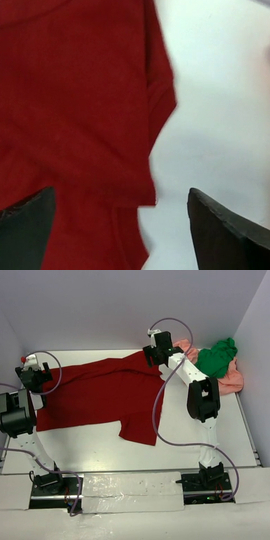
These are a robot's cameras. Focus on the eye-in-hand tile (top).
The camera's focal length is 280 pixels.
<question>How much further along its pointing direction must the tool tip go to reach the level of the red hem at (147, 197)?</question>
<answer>4.3 centimetres</answer>
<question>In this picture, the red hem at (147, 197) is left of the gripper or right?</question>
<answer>right</answer>
